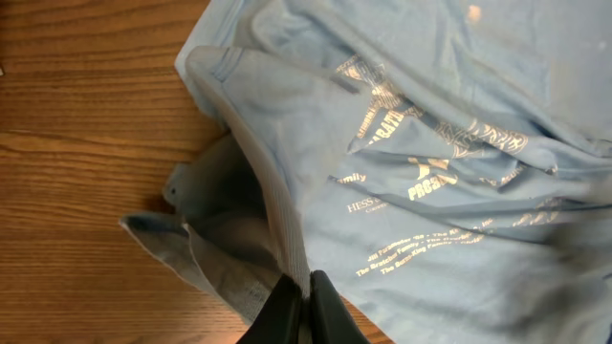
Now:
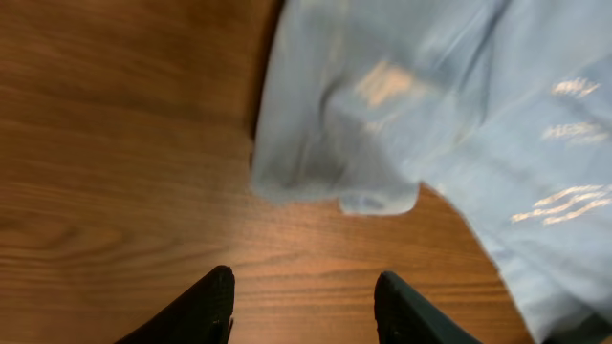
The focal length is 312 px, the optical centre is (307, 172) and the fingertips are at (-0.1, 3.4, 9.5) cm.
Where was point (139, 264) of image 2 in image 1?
out of view
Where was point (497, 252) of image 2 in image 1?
[362, 305]
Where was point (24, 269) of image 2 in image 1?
out of view
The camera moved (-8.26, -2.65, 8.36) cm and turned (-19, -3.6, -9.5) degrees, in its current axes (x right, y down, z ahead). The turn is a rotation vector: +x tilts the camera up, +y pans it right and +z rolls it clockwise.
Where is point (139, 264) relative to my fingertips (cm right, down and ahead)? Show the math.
Match in image 1: out of view, so can't triangulate
Estimated depth ≈ 20.9 cm
Right of the camera ≈ -11.4 cm
Down from the camera ≈ 6.2 cm
Offset = (right, down, depth) − fingertips = (-11.4, 6.2, 20.9) − (-0.1, 3.4, 9.5) = (-11.3, 2.8, 11.4) cm
Between the fingers? no
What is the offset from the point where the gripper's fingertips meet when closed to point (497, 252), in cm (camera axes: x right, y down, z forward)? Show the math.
Match in image 1: (362, 305)
Lens distortion: small
Without the rotation = (362, 305) rotated by (19, 3.6, 9.5) degrees = (364, 204)
Shift in x = 364 − 497 = -133 px
Pixels from centre = 364 − 307 = 57 px
Depth = (focal length × move right − pixels from centre × move ahead) / shift = (312 × (-8.26) − 57 × 8.36) / (-133) = (-2577.12 − 476.52) / (-133) = -3053.64 / (-133) = 23.0 cm
Right of the camera ≈ 14.2 cm
Down from the camera ≈ 6.0 cm
Offset = (right, down, depth) − fingertips = (14.2, 6.0, 23.0) − (-0.1, 3.4, 9.5) = (14.3, 2.6, 13.5) cm
Between the fingers? no
